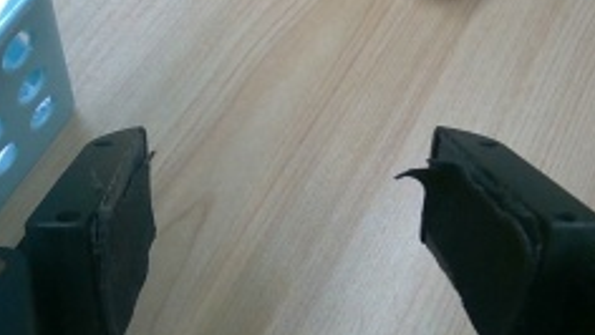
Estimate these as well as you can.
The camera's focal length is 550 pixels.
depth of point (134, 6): 17.5 cm
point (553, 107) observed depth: 20.0 cm
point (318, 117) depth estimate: 17.7 cm
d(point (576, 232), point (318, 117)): 10.8 cm
